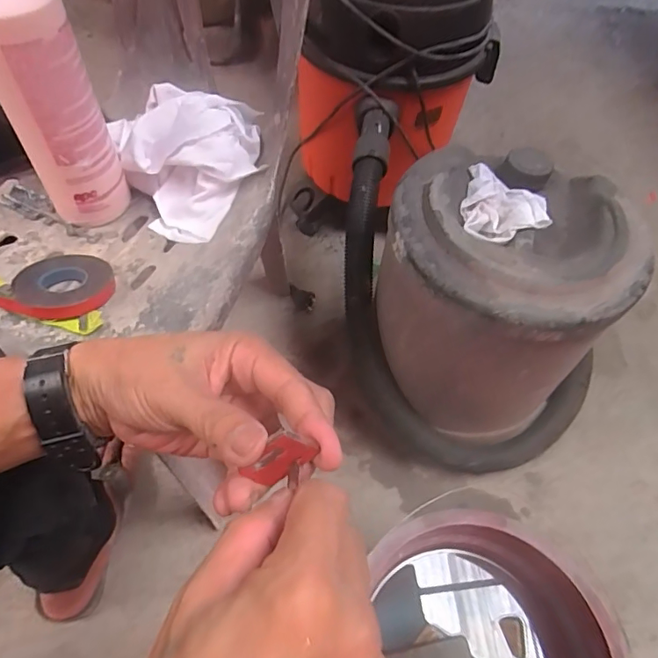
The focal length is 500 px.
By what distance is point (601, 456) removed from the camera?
0.805m

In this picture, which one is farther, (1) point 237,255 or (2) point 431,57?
(2) point 431,57

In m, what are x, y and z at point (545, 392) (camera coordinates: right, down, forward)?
(0.282, 0.082, 0.655)

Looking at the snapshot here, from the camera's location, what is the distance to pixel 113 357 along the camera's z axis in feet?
0.886

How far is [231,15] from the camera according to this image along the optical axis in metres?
1.223

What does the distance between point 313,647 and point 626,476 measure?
2.639 feet

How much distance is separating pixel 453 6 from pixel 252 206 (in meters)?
0.421

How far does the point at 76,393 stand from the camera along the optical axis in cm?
27.7

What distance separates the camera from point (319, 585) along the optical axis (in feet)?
0.531

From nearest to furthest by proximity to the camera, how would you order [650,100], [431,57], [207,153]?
[207,153]
[431,57]
[650,100]

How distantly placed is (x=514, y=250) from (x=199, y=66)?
1.364 feet

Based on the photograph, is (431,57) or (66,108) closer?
(66,108)

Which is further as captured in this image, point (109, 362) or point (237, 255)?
point (237, 255)

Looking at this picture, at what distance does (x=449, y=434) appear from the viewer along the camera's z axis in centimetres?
73.7

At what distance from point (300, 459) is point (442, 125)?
74.6cm

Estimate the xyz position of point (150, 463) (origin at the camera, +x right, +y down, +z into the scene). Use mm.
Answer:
(-270, 203, 763)

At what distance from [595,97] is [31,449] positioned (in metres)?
1.527

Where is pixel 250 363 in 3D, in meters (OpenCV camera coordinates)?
(-0.041, 0.018, 0.267)

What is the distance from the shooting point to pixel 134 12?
0.546m

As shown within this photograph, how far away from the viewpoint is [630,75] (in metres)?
1.395

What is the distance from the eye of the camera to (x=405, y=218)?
0.561 metres

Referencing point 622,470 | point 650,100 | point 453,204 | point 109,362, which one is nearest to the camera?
point 109,362

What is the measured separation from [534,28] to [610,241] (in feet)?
4.424
